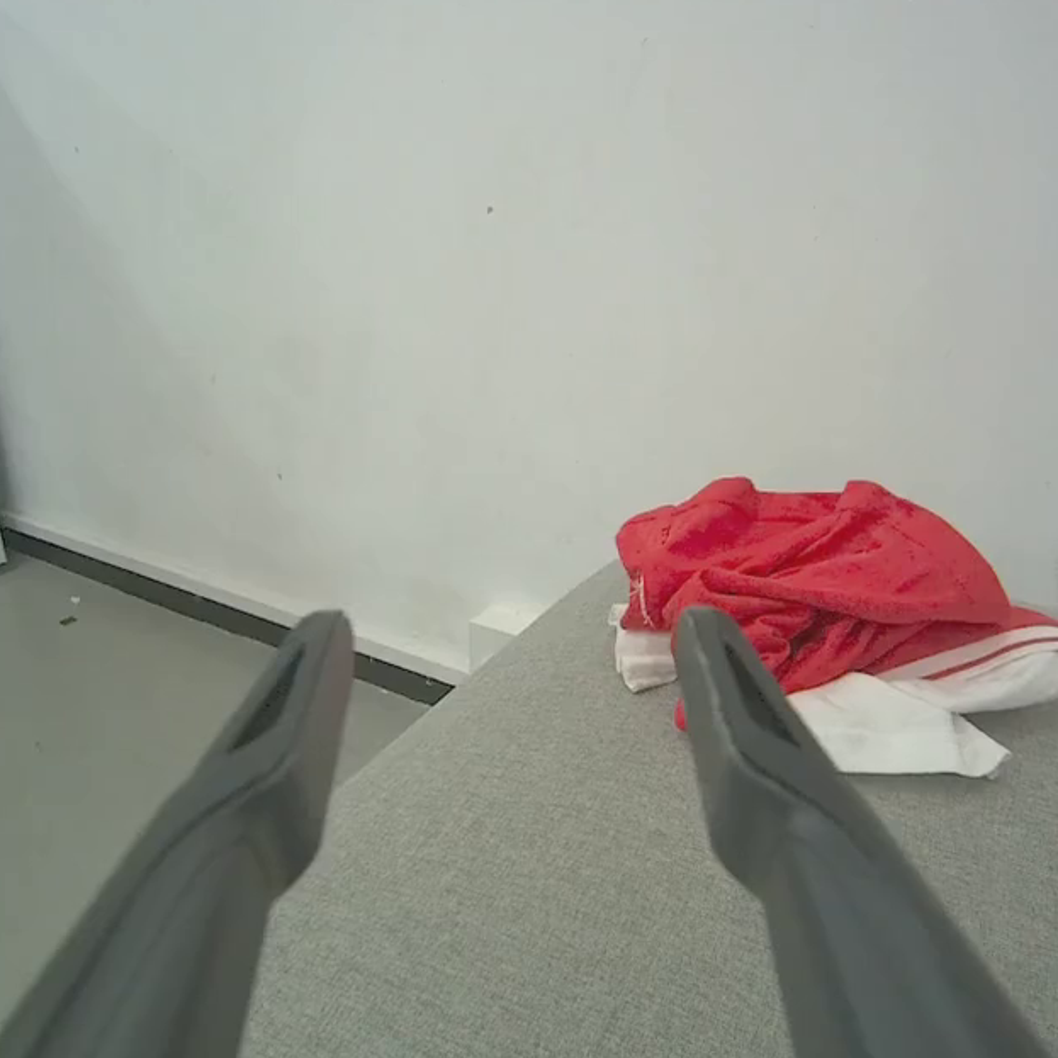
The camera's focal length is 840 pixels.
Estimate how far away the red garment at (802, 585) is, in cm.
37.9
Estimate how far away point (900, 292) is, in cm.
63.3
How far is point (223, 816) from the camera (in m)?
0.074
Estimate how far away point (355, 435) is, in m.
0.972
